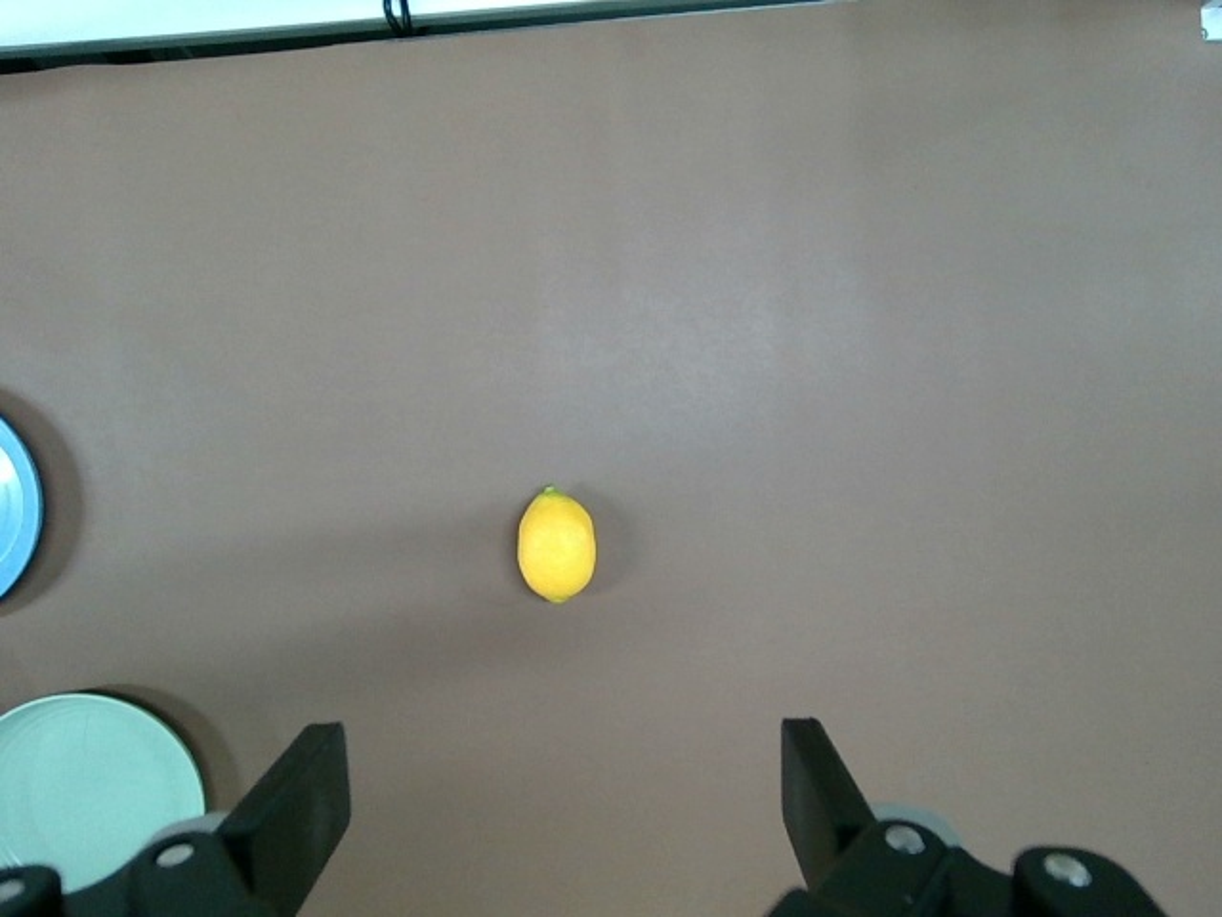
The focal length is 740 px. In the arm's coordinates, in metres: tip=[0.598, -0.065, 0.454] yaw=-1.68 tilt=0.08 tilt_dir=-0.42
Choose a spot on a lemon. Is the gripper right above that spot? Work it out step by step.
Lemon: pixel (558, 526)
Where the gripper would land: (584, 517)
Offset right in the image ≈ -0.020 m
Offset up in the image ≈ -0.005 m
Image right, in the arm's axes = (cos(yaw), sin(yaw)) = (cos(-1.68), sin(-1.68)) = (-0.109, -0.994)
Image up, in the arm's axes = (-sin(yaw), cos(yaw)) = (0.994, -0.109)
Move = offset right * image right + offset up * image up = -0.020 * (-0.109, -0.994) + (-0.005) * (0.994, -0.109) = (-0.003, 0.020) m
Target = tip + move = (0.598, -0.065) + (-0.003, 0.020) = (0.595, -0.045) m
Length of the move = sqrt((-0.003)^2 + 0.020^2) = 0.02022 m
Lined up (within 0.02 m)? 0.02022 >= 0.02, so no
